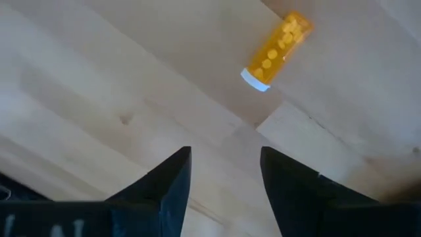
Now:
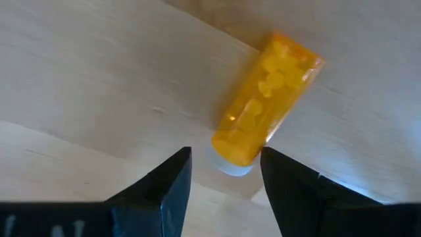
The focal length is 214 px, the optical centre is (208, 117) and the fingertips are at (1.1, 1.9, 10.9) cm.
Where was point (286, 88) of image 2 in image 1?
[293, 42]
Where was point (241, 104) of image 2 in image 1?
[266, 52]
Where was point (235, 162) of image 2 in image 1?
[257, 80]
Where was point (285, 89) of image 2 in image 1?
[292, 43]
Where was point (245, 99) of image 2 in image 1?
[268, 49]
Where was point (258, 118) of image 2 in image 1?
[274, 61]
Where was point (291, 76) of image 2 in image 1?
[296, 36]
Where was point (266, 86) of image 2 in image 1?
[282, 41]
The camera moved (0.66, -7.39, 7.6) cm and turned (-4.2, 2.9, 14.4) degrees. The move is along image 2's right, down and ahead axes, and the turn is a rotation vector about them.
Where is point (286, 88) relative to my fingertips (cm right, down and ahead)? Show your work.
Match in image 1: (293, 42)
Lens distortion: small
Corrected for the turn = (293, 42) rotated by (4.2, -2.9, -14.4) degrees = (260, 7)
Shift in y = 7 − 88 = -81 px
Pixels from centre = 7 − 117 = -110 px
Depth = (focal length × move down − pixels from centre × move ahead) ÷ shift = (214 × (-7.39) − (-110) × 7.6) ÷ (-81) = (-1581.46 − (-836)) ÷ (-81) = -745.46 ÷ (-81) = 9.2 cm
Right of the camera = (x − centre x) × depth ÷ focal length = (286 − 208) × 9.2 ÷ 214 = 3.4 cm
Down from the camera = (y − centre y) × depth ÷ focal length = (88 − 117) × 9.2 ÷ 214 = -1.2 cm
Offset = (right, down, depth) − fingertips = (3.4, -1.2, 9.2) − (1.1, 1.9, 10.9) = (2.3, -3.1, -1.7) cm
If I closed now, would that point be between the fingertips? no
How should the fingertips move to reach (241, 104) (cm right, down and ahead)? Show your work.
Match in image 1: (266, 52)
Lens distortion: small
Corrected for the turn = (266, 52) rotated by (4.2, -2.9, -14.4) degrees = (236, 24)
Shift in y = 24 − 104 = -80 px
Pixels from centre = 24 − 117 = -93 px
Depth = (focal length × move down − pixels from centre × move ahead) ÷ shift = (214 × (-7.39) − (-93) × 7.6) ÷ (-80) = (-1581.46 − (-706.8)) ÷ (-80) = -874.66 ÷ (-80) = 10.9 cm
Right of the camera = (x − centre x) × depth ÷ focal length = (241 − 208) × 10.9 ÷ 214 = 1.7 cm
Down from the camera = (y − centre y) × depth ÷ focal length = (104 − 117) × 10.9 ÷ 214 = -0.7 cm
Offset = (right, down, depth) − fingertips = (1.7, -0.7, 10.9) − (1.1, 1.9, 10.9) = (0.6, -2.6, 0.0) cm
If I closed now, would that point be between the fingertips? no
